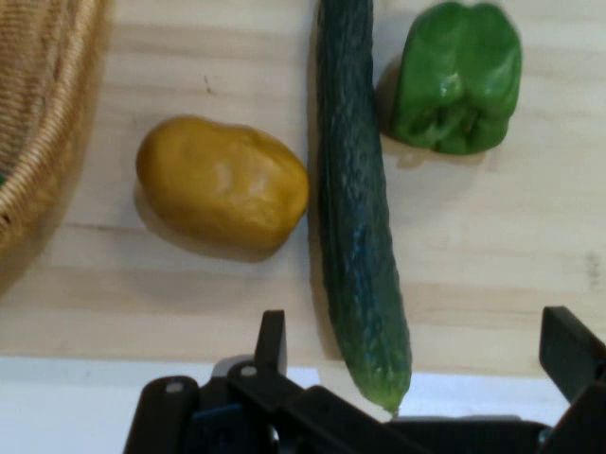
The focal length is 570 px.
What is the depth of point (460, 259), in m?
0.327
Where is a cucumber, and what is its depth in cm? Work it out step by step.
Pixel: (361, 279)
Edge pixels: (318, 210), (386, 202)
Apparent span = √((386 − 318)² + (210 − 202)²) = 68 px
Actual span ≈ 3.6 cm
Depth = focal length × actual span / apparent span = 570 × 3.6 / 68 = 30.2 cm
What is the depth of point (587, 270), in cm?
32.8
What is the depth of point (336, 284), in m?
0.286
